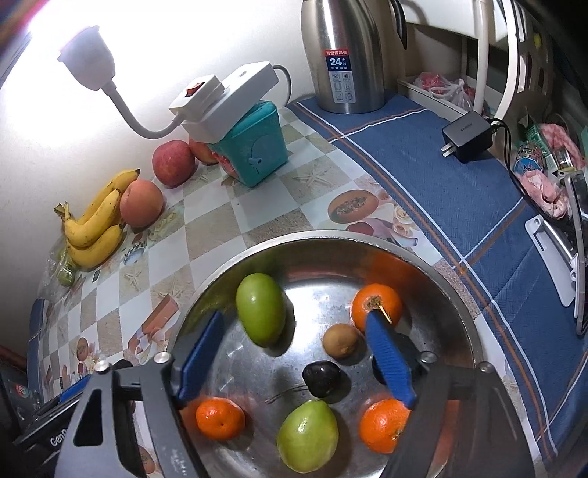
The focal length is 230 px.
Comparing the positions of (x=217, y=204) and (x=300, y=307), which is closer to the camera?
(x=300, y=307)

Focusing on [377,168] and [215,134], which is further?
[377,168]

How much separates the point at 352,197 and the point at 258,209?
0.103 m

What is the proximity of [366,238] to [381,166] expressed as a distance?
0.429 feet

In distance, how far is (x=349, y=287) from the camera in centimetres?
17.6

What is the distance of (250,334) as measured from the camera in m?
0.154

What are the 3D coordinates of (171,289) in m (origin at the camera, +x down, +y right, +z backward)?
(0.040, -0.134, -0.220)

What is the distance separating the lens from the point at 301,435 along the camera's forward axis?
102 millimetres

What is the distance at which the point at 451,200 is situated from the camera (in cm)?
19.1

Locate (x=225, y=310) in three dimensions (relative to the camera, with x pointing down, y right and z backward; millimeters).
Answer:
(49, -57, -181)

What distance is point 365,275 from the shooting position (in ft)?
0.553

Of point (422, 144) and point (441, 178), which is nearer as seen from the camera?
point (441, 178)

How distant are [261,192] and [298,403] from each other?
0.729ft

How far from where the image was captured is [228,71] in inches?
11.27

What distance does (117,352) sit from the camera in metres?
0.197

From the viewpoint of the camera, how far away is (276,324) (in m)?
0.157

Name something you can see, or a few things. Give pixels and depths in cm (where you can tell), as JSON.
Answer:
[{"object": "teal box", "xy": [254, 147], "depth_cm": 22.7}, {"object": "steel thermos", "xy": [346, 55]}, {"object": "black charger", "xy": [469, 136], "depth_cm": 18.2}, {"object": "steel bowl", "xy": [456, 324], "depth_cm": 11.6}, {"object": "brown longan", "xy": [341, 340], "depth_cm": 13.9}, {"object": "dark cherry", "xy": [322, 379], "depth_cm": 13.0}]

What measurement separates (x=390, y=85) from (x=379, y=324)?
52.8cm
